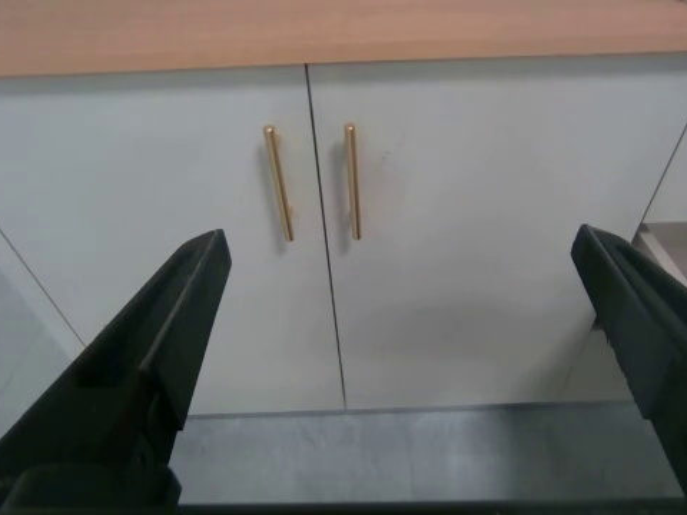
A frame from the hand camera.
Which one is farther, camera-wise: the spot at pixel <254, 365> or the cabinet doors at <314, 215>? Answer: The spot at pixel <254, 365>.
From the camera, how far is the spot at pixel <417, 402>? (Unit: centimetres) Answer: 78 cm.
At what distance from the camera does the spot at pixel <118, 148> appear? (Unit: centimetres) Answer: 46 cm.
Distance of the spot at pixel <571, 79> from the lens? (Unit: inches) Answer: 15 in.
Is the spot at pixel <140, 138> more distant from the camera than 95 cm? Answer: No.
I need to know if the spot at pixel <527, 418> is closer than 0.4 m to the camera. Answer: No.
